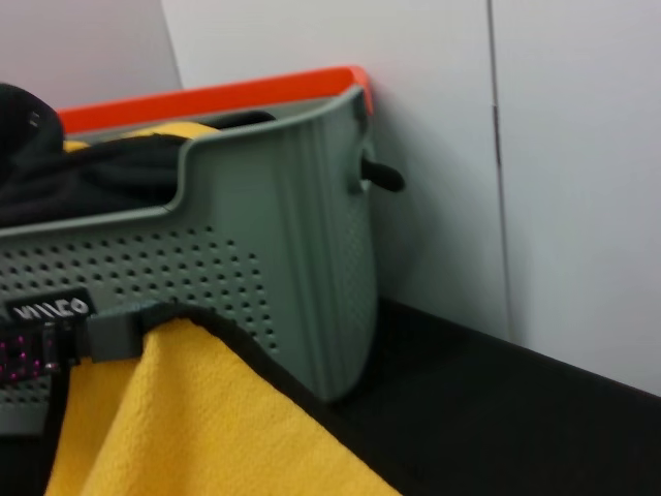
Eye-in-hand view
Question: i need the depth for the box seen at column 298, row 258
Answer: The camera is 363 mm from the box seen at column 298, row 258.

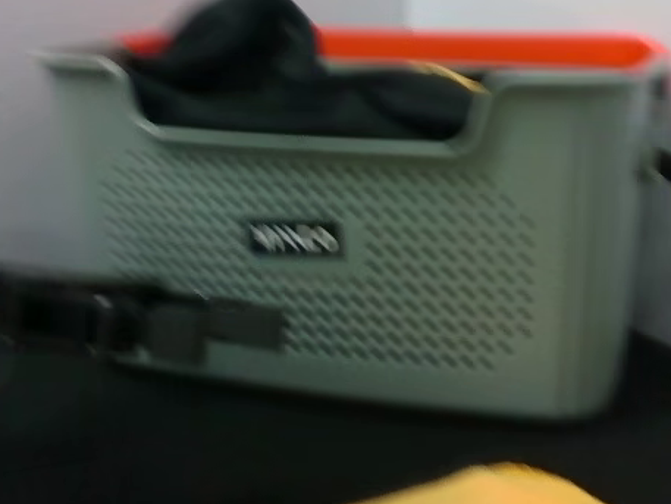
Question: i need the depth for the box seen at column 379, row 263
Answer: The camera is 492 mm from the box seen at column 379, row 263.

